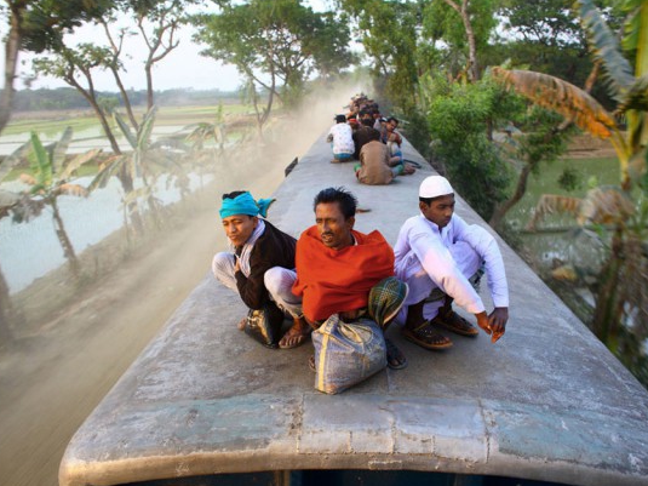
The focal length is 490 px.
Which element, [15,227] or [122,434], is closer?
[122,434]

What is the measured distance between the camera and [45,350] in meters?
5.74

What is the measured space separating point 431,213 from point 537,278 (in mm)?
1837

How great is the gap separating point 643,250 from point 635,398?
10.0 ft

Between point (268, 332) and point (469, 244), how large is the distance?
121 centimetres

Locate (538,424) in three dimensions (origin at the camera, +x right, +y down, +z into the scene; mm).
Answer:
(890, 754, 2039)

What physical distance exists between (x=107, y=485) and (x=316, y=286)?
3.94 ft

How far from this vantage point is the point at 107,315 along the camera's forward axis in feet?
22.6

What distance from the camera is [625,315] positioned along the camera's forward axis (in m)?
5.16

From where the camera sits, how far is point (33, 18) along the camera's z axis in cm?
574

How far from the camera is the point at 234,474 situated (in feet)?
6.94

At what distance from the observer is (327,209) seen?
7.74ft

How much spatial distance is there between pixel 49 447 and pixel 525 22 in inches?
1121

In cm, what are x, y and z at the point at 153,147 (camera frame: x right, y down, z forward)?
(-333, -187, 969)

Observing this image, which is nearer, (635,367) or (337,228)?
(337,228)

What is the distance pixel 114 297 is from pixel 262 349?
5.62 metres

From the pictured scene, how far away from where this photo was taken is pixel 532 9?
83.3 ft

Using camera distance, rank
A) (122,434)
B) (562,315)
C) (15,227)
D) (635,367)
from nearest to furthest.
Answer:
(122,434), (562,315), (635,367), (15,227)

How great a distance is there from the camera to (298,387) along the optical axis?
2346 millimetres

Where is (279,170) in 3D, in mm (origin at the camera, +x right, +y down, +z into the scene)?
(-1709, -2778, 18938)

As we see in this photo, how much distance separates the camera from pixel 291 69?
73.3ft

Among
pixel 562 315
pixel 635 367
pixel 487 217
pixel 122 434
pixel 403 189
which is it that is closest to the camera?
pixel 122 434

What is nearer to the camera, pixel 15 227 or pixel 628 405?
pixel 628 405
